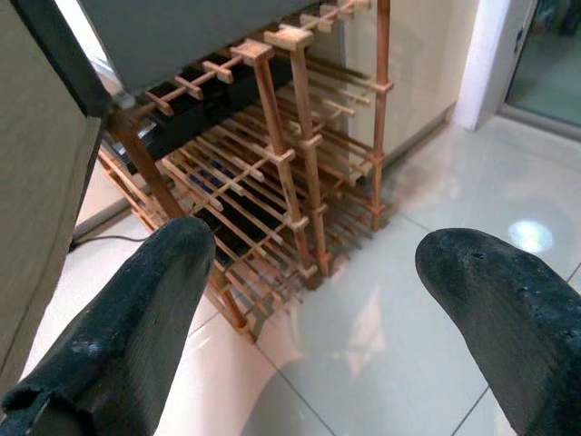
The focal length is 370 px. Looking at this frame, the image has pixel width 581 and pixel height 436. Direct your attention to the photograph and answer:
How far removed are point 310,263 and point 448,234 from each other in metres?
0.780

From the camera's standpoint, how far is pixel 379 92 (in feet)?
2.285

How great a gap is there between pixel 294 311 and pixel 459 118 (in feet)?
2.668

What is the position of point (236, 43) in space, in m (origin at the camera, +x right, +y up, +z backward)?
(-0.074, 0.235, -0.502)

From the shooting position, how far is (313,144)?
62.5 centimetres

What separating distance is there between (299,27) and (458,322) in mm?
554

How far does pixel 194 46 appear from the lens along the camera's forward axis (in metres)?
0.469

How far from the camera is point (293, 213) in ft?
2.359

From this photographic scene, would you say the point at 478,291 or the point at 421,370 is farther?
the point at 421,370

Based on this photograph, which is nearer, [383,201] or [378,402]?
[378,402]

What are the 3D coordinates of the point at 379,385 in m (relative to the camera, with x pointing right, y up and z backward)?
(0.184, -0.352, -0.751)

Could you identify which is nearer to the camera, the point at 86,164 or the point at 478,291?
the point at 478,291

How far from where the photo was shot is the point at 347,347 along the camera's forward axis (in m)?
0.806

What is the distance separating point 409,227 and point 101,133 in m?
0.777

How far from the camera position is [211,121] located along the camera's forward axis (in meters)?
0.682

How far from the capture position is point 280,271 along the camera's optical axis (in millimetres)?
925

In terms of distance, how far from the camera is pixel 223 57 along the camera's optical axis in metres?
0.503

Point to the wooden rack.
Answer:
(273, 173)
